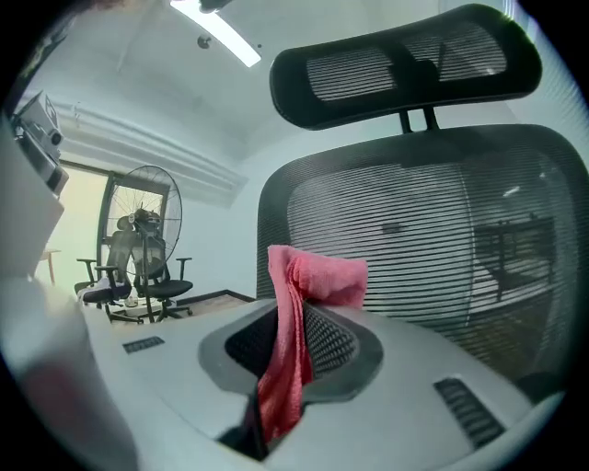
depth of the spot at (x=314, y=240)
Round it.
0.18 metres.
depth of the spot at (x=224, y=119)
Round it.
2.11 metres.
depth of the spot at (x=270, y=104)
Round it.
1.97 metres.
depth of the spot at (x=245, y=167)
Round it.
2.41 metres.
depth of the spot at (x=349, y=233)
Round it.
0.16 metres.
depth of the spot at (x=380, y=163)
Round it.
0.16 metres.
